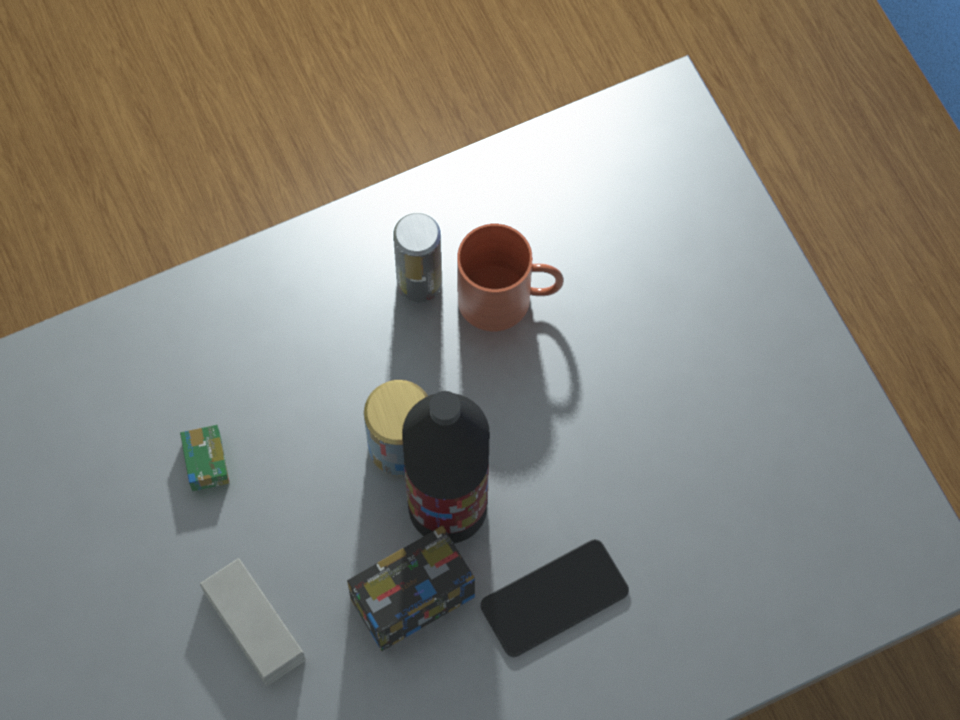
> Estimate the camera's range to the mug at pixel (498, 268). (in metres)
2.33m
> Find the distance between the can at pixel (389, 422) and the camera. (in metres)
2.15m
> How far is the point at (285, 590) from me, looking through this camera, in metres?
2.19m
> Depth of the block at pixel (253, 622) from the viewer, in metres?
2.14m
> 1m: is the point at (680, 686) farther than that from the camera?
Yes
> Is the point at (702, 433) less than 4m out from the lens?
Yes
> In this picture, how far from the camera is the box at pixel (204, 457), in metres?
2.22m
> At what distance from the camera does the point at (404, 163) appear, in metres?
3.11m
